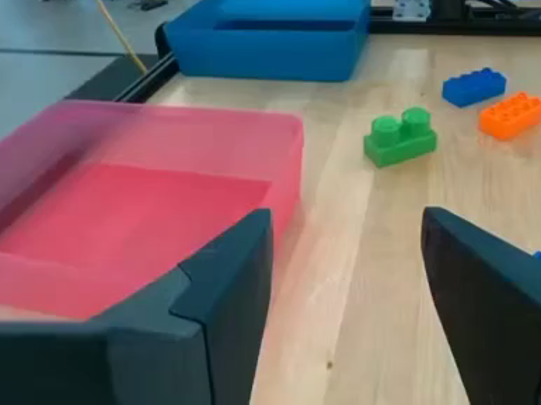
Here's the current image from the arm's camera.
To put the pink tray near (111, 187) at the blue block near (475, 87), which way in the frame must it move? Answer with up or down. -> up
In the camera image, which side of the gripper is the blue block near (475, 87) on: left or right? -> right
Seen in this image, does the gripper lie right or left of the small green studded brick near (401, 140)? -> left
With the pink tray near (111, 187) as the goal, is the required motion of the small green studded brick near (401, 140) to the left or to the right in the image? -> left
